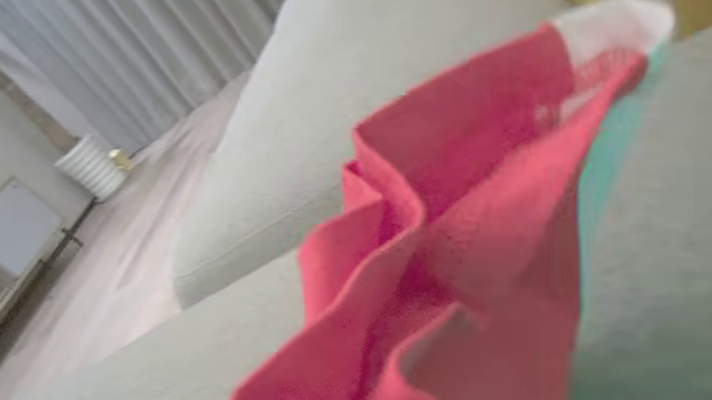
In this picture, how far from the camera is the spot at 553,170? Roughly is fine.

Maybe 0.10 m.

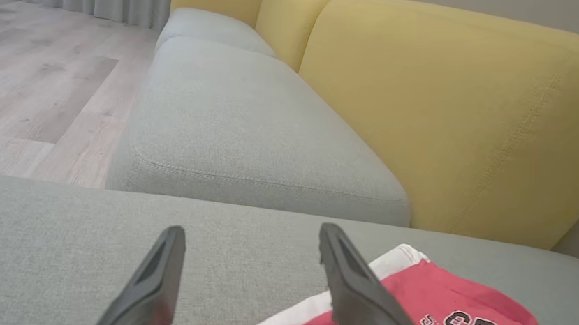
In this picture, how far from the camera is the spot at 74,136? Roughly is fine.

Maybe 1.16 m.

